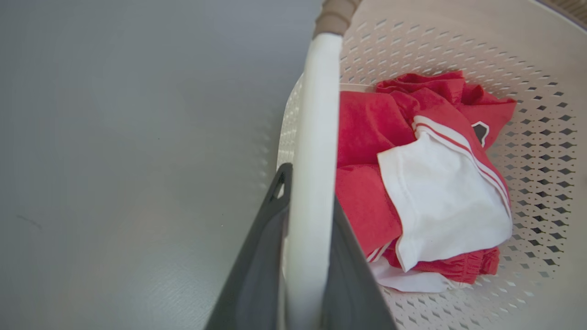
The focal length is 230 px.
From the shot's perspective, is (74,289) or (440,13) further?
(74,289)

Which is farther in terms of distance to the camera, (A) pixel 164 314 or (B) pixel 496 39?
(A) pixel 164 314

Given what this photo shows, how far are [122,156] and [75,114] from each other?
42mm

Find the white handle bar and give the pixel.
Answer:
(316, 114)

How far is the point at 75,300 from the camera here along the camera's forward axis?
6.18 inches

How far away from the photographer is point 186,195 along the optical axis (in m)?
0.181

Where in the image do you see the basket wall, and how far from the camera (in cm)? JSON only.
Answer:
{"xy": [527, 114], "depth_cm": 19.5}

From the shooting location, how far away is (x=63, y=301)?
0.154m

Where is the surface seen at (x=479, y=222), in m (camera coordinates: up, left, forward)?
(-0.048, -0.140, 0.162)

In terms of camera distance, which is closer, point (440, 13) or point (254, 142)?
point (440, 13)

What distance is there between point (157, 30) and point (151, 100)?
0.174ft

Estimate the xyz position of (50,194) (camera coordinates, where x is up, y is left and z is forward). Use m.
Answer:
(-0.025, 0.171, 0.149)

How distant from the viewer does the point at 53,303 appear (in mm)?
152

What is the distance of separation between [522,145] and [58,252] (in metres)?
0.398

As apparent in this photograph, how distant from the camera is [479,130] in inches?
7.17

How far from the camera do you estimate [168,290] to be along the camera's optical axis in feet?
0.587

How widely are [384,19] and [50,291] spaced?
0.968 ft

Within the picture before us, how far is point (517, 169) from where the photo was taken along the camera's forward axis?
205 mm

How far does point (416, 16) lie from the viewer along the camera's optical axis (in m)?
0.130
